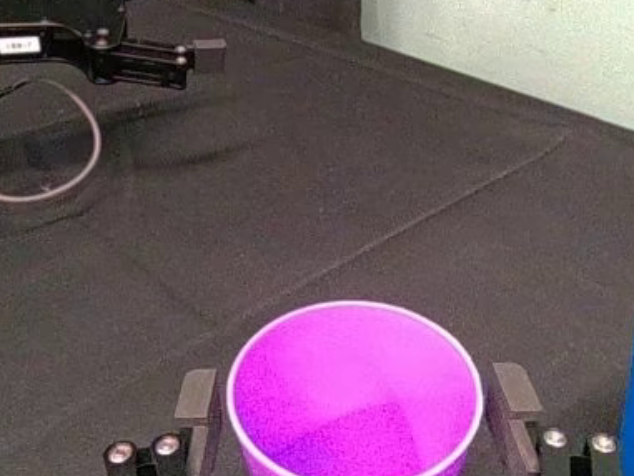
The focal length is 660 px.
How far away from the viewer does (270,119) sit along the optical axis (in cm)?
50.2

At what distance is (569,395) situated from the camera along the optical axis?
268 mm

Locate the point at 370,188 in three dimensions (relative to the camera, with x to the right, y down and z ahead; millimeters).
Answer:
(33, -31, 410)

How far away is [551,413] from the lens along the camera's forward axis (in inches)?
10.26

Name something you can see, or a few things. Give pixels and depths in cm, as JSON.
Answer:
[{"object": "purple cup", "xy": [351, 450], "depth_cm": 21.7}]

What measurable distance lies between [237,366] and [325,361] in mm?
34

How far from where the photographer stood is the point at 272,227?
1.231 feet

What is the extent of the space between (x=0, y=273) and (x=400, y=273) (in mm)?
208

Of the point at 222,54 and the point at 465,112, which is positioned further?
the point at 465,112

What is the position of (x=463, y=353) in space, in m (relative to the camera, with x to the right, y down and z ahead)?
(0.039, 0.031, 0.177)

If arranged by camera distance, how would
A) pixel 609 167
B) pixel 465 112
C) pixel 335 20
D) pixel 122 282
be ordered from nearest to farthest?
1. pixel 122 282
2. pixel 609 167
3. pixel 465 112
4. pixel 335 20

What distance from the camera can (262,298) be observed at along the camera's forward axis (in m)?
0.322

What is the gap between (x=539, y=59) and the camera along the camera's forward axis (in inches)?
32.03

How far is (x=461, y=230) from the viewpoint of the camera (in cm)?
37.0

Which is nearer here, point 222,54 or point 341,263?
point 341,263

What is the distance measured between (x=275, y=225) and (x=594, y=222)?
0.183 m

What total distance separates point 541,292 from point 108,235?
0.235m

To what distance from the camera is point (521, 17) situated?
0.812 m
